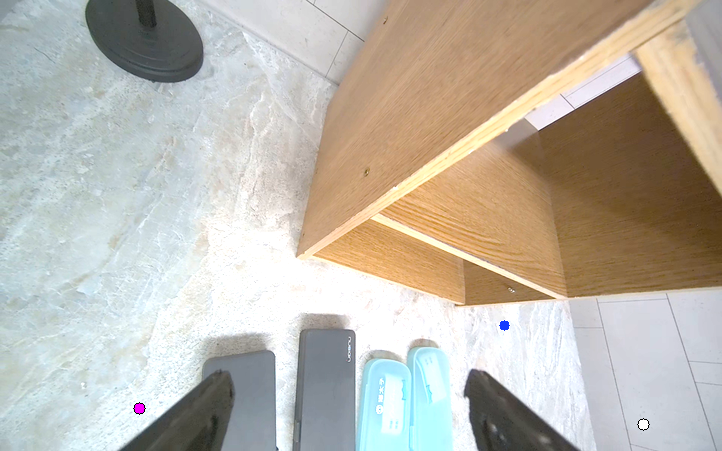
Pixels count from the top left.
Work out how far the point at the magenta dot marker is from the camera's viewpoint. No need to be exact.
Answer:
Around 22 cm.
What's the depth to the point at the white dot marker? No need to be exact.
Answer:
Around 55 cm.
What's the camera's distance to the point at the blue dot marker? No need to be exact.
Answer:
Around 52 cm.
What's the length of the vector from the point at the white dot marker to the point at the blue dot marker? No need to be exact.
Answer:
Around 39 cm.
